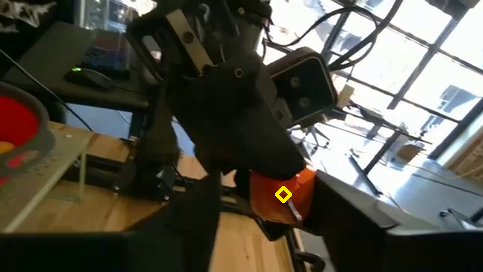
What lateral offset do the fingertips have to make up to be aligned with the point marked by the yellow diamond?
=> The side offset from the fingertips to the point marked by the yellow diamond works out to 0.2 in right.
